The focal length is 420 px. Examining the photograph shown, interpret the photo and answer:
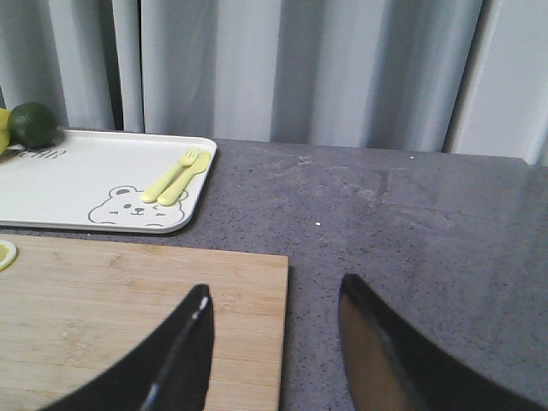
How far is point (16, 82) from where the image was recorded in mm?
726

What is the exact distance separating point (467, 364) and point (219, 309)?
213 mm

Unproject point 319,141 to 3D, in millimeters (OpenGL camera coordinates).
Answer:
(87, 96, -753)

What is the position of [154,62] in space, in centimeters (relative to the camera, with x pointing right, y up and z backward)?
(-18.9, 21.4, -68.6)

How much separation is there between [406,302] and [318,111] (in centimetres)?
40.7

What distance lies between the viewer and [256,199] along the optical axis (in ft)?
1.864

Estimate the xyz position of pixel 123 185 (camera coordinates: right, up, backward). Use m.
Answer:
(-0.202, 0.014, -0.579)

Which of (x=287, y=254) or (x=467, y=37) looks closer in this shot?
(x=287, y=254)

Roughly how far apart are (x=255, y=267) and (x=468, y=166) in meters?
0.441

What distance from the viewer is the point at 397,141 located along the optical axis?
0.754m

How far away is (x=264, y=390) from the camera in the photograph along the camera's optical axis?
305 mm

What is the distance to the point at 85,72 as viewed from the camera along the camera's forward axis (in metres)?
0.700

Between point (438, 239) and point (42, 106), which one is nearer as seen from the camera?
point (438, 239)

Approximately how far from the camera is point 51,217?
0.505 metres

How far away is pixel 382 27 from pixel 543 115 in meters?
0.292

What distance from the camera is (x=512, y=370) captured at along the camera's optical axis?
0.350 m

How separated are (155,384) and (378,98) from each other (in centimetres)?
69.9

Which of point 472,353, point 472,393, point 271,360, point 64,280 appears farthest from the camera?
point 64,280

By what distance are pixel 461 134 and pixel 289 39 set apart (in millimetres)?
325

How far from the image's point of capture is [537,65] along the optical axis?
2.106 feet

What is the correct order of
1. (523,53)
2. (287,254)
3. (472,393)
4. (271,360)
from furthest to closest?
(523,53)
(287,254)
(271,360)
(472,393)

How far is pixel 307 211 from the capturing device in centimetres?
55.1

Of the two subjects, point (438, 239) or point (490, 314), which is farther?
point (438, 239)
